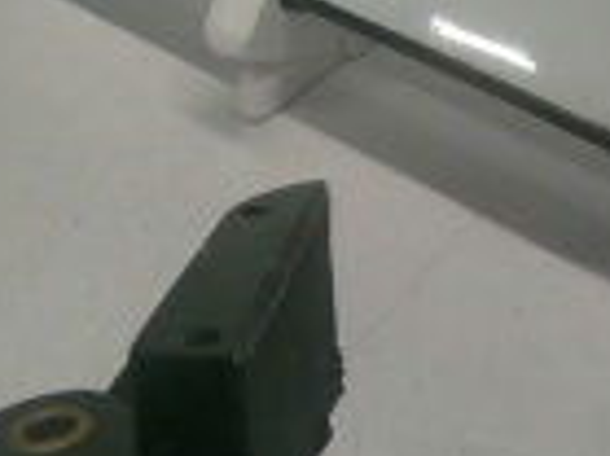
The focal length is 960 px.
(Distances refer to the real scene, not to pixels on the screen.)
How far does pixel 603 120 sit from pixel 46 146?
0.388ft

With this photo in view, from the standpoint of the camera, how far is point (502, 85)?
16.6 cm

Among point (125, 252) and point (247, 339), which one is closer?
point (247, 339)

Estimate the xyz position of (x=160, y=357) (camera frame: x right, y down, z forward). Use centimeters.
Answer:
(-1.0, 0.9, 7.4)

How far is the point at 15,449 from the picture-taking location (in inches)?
2.73

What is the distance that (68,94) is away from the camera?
0.223 meters

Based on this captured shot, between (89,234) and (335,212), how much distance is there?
0.047 meters

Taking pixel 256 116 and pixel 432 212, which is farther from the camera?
pixel 256 116

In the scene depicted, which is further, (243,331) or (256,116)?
(256,116)

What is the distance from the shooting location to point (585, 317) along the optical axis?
0.540 feet

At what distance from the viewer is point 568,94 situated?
158 mm

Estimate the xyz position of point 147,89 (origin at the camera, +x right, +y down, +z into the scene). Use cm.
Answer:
(-3.4, -3.1, 22.1)

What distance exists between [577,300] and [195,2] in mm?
124

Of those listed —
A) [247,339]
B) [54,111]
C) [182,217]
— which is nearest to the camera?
[247,339]

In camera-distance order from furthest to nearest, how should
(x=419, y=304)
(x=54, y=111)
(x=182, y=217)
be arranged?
(x=54, y=111) → (x=182, y=217) → (x=419, y=304)

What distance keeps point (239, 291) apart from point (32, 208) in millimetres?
130

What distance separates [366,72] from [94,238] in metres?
0.068

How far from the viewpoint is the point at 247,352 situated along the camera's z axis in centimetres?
7.4

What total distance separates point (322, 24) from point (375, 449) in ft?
0.301

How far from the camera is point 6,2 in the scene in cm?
24.9

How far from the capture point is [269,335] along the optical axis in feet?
0.257

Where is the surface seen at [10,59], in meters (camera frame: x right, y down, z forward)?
(-0.066, -0.039, 0.234)

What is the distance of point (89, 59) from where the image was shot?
0.756ft
